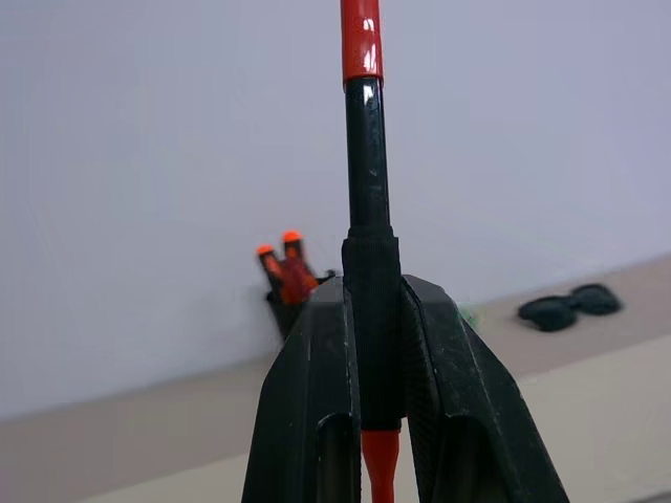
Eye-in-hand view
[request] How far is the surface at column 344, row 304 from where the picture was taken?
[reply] 0.080 m
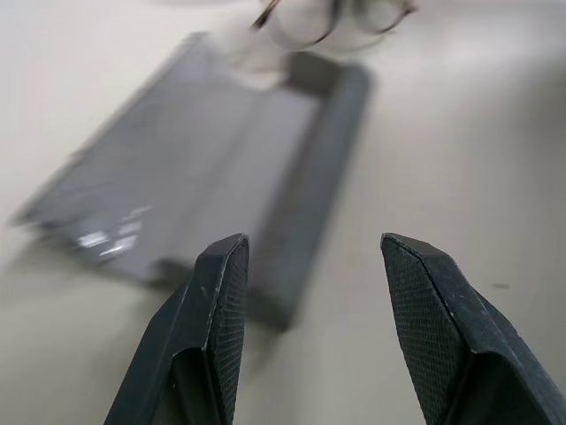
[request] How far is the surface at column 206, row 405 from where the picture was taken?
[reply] 0.065 m
